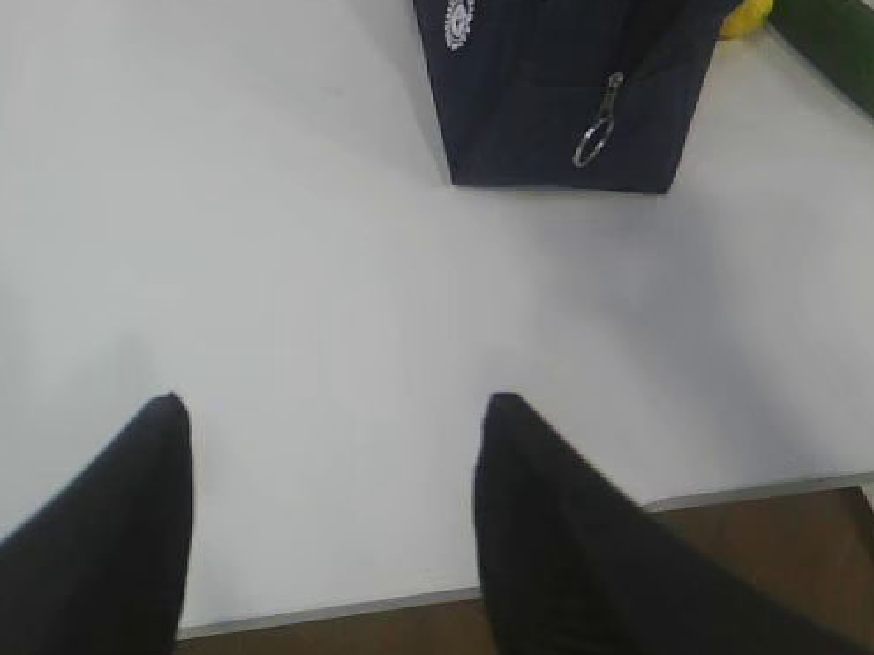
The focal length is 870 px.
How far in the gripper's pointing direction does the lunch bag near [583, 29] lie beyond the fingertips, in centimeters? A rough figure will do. 29 centimeters
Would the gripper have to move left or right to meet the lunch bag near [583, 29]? right
